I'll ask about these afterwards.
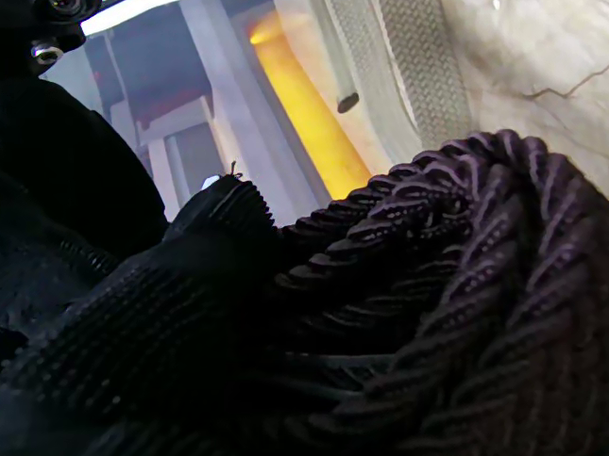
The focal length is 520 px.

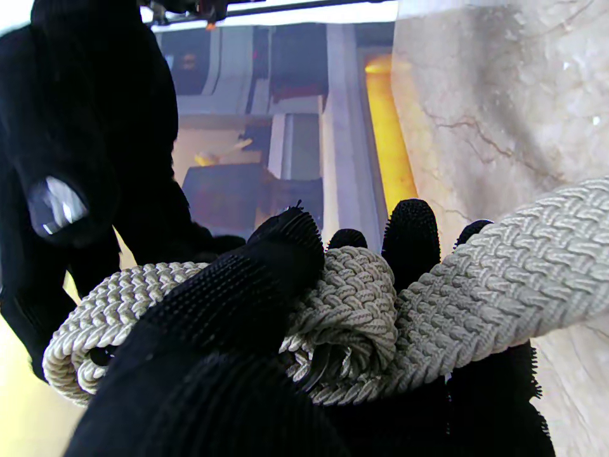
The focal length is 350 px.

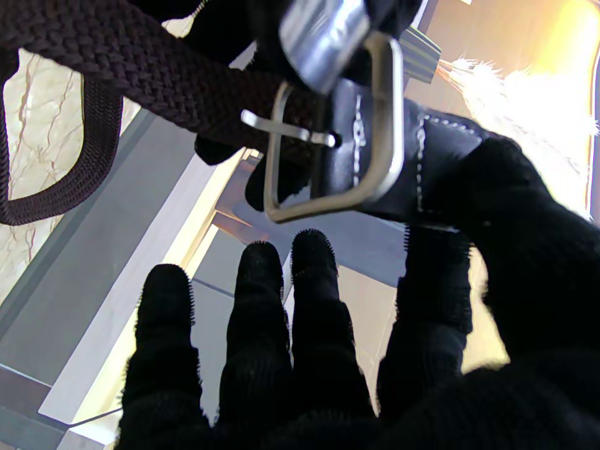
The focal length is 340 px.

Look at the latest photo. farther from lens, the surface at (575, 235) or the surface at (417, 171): The surface at (417, 171)
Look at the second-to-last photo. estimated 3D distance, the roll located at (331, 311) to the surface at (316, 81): 0.828 metres
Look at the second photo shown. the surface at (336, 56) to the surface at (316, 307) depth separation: 0.782 metres
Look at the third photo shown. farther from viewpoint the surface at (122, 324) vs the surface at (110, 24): The surface at (122, 324)
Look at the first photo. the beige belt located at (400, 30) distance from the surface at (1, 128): 0.221 metres
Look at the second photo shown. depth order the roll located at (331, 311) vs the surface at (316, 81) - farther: The surface at (316, 81)
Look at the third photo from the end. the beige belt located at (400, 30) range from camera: 0.295 metres
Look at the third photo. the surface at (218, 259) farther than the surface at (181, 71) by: 0.270 metres
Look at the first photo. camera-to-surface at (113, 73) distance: 0.920 metres
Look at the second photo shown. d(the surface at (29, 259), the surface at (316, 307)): 0.113 metres
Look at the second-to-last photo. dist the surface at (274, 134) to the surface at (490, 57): 0.466 metres
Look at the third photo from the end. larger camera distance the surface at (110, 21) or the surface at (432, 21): The surface at (110, 21)
